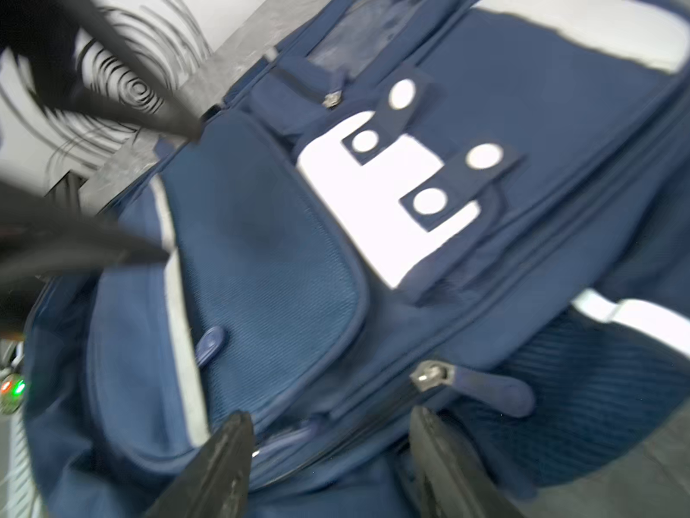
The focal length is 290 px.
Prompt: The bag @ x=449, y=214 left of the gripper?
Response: no

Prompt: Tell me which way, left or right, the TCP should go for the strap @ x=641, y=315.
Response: right

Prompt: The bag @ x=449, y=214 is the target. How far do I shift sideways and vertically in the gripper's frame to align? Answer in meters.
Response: right: 0.060 / up: 0.042

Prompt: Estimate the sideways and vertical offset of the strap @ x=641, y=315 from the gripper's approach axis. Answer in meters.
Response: right: 0.117 / up: 0.021

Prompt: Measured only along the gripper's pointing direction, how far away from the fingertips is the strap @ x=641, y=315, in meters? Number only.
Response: 0.024

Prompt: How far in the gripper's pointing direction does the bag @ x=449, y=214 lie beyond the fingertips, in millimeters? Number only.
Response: 72

